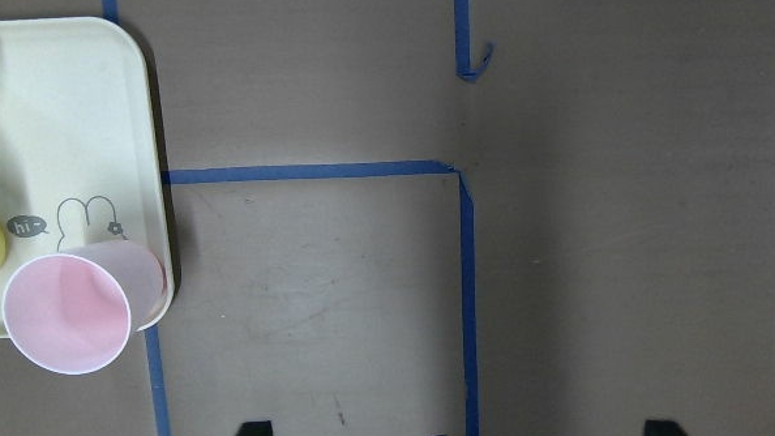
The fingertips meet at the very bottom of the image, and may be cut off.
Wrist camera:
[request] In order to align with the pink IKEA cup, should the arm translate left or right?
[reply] left
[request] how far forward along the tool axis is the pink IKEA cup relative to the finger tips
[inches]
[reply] 10.2
